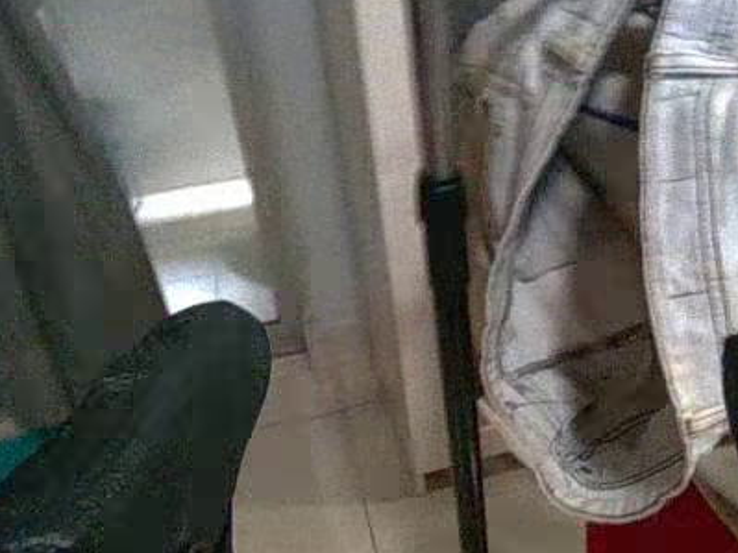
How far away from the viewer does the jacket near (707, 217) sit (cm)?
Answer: Approximately 29.1 cm
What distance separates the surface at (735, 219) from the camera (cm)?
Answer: Approximately 28.9 cm
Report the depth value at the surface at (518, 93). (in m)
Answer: Approximately 0.357 m
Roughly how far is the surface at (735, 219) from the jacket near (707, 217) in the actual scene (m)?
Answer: Approximately 0.011 m
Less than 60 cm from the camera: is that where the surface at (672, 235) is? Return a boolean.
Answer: True
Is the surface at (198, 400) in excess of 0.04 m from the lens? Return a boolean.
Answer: True
